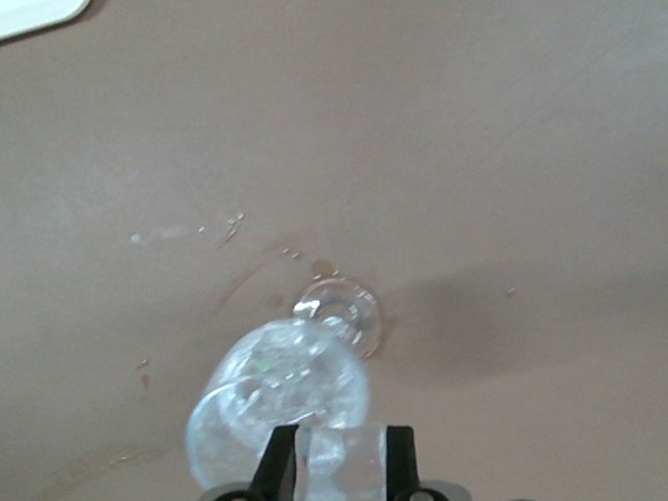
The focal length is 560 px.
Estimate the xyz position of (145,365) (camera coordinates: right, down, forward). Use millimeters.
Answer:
(-148, 91, 458)

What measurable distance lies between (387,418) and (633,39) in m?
0.32

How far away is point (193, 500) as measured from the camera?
1.537 feet

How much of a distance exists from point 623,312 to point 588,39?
0.19 metres

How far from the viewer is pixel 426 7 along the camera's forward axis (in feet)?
1.26

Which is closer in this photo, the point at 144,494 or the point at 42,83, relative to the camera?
the point at 42,83

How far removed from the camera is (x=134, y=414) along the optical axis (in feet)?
1.53

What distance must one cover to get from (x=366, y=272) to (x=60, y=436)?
293 millimetres

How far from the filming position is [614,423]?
1.307ft

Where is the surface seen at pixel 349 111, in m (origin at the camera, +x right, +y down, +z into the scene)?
(0.011, -0.099, 0.402)

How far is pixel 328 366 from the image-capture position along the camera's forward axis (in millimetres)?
265

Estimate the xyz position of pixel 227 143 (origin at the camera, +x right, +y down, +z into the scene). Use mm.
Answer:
(-78, -79, 421)

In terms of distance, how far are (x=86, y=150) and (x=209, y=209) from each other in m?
0.11

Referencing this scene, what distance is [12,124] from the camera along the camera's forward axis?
17.65 inches

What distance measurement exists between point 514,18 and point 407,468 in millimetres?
337

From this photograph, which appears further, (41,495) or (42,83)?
(41,495)

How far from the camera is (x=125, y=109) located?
1.414 ft

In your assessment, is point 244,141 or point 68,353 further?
point 68,353

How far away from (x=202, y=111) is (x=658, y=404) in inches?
15.65

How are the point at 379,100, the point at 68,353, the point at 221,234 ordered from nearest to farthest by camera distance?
1. the point at 379,100
2. the point at 221,234
3. the point at 68,353

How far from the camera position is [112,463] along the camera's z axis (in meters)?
0.48

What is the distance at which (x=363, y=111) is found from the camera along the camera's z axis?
40.0 centimetres

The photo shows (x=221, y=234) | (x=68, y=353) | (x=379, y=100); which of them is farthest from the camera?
(x=68, y=353)
